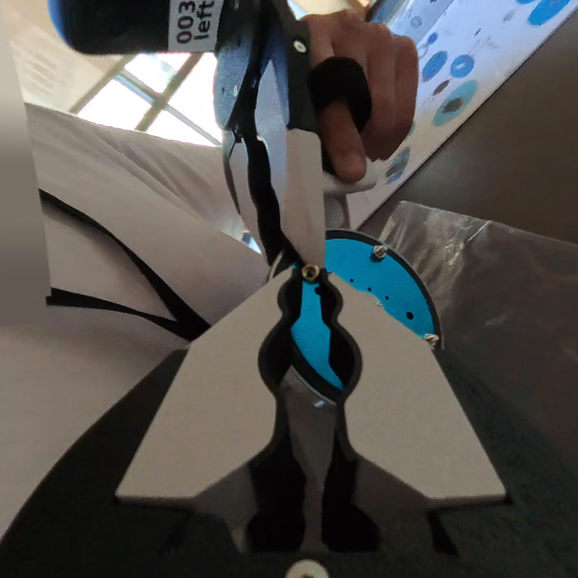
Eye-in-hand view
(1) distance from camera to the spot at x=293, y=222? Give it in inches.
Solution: 7.0 in.
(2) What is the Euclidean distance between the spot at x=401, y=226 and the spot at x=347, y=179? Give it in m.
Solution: 0.112 m.
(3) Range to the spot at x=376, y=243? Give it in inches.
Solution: 8.0 in.
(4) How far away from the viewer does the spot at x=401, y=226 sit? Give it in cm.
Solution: 28.7 cm.
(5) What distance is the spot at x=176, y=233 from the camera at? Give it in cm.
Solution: 33.1 cm.
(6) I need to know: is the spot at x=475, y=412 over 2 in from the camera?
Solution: Yes.
